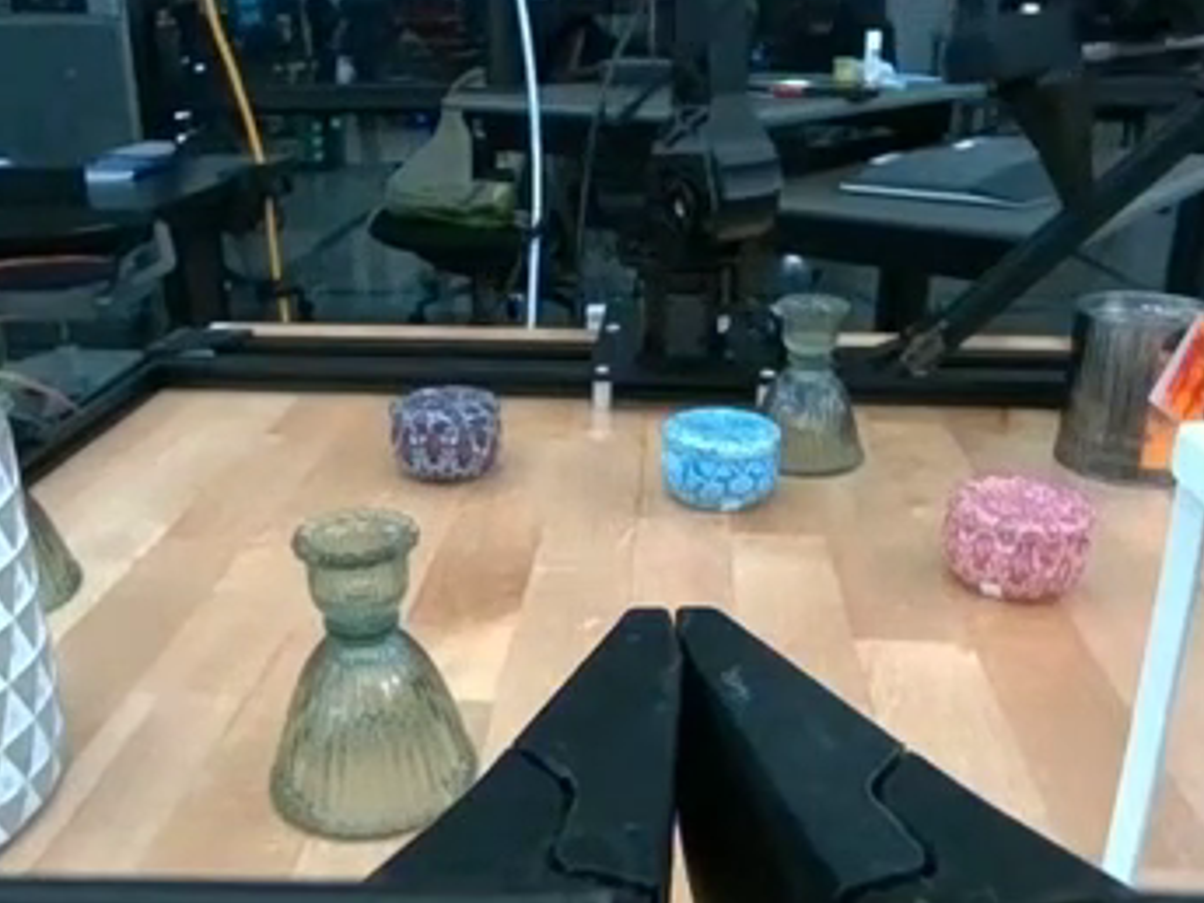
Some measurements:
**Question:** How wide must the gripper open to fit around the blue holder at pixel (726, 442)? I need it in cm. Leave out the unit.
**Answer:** 6.0

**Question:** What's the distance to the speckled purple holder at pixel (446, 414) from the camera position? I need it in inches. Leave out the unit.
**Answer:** 24.8

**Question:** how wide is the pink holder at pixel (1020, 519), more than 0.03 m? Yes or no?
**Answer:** Yes.

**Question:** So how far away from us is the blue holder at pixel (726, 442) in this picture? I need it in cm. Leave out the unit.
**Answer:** 59.1

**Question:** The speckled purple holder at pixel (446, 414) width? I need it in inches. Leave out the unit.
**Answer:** 2.3

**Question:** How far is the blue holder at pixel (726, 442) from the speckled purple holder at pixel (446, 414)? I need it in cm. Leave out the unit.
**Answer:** 15.5

